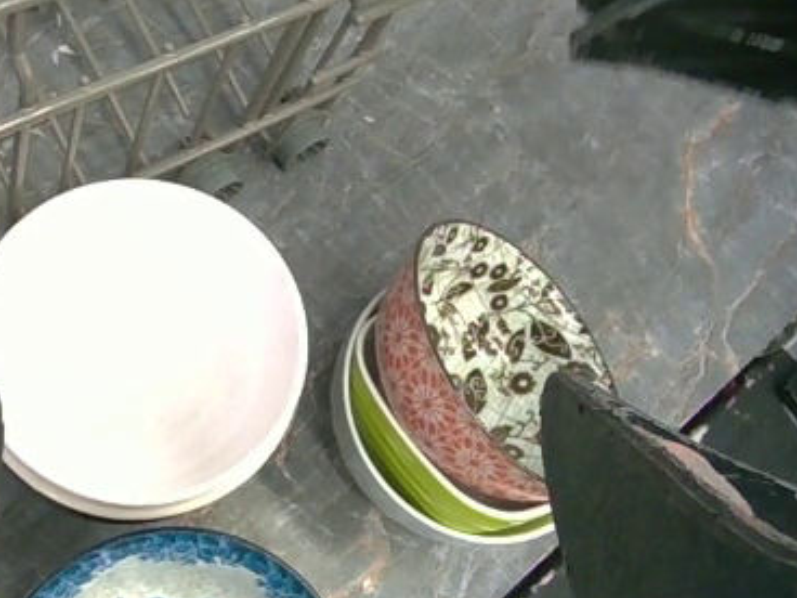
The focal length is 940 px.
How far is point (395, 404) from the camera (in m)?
0.340
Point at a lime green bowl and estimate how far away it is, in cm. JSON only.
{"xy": [408, 469], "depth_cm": 34.6}
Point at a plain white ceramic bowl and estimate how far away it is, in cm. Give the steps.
Location: (133, 319)
Edge pixels: (70, 191), (210, 501)
Apparent span = sqrt((210 - 70)**2 + (501 - 191)**2) = 340 px
Real span ~ 11.3 cm
Distance from the camera = focal length * real span / apparent span = 940 * 11.3 / 340 = 31.2 cm
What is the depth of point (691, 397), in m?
0.489
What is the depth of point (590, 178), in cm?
52.3
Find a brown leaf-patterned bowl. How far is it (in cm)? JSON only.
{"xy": [484, 330], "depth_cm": 41.0}
